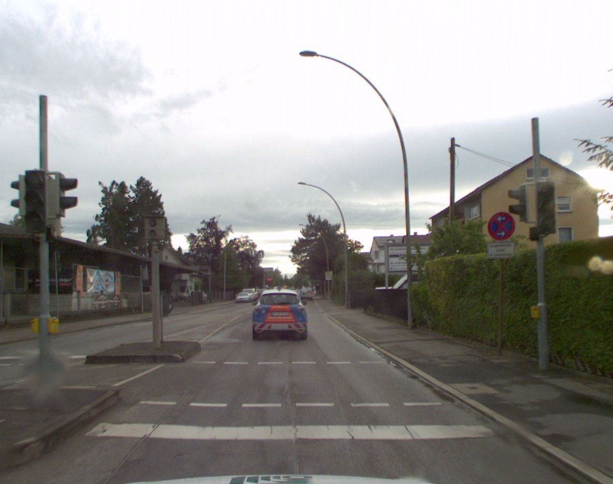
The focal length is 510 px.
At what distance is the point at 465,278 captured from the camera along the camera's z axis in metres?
12.8

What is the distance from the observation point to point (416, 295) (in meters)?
17.2

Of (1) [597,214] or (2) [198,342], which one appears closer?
(2) [198,342]

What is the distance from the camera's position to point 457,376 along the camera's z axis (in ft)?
27.6

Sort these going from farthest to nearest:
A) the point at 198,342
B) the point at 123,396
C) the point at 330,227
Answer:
the point at 330,227
the point at 198,342
the point at 123,396

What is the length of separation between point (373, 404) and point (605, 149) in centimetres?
749

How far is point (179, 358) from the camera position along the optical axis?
1027 centimetres

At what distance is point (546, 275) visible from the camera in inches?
361

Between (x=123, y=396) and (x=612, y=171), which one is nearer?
(x=123, y=396)

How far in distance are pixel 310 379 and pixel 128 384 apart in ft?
9.89

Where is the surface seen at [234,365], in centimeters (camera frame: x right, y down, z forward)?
(-152, 251, 1008)

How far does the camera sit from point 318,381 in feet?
27.0

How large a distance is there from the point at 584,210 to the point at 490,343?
1520 inches

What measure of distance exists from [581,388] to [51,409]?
6944mm

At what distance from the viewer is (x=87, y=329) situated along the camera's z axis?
20367mm

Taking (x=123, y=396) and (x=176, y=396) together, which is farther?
(x=176, y=396)

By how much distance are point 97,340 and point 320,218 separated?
62.7m

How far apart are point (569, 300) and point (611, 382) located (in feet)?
4.62

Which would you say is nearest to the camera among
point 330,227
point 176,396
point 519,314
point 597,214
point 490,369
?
point 176,396

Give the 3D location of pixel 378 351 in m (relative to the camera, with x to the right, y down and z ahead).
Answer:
(1.72, 2.72, 12.59)

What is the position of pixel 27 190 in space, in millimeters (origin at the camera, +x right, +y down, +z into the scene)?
(-3994, -707, 6937)

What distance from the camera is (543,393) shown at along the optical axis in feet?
22.9

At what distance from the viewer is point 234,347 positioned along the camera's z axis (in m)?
13.3
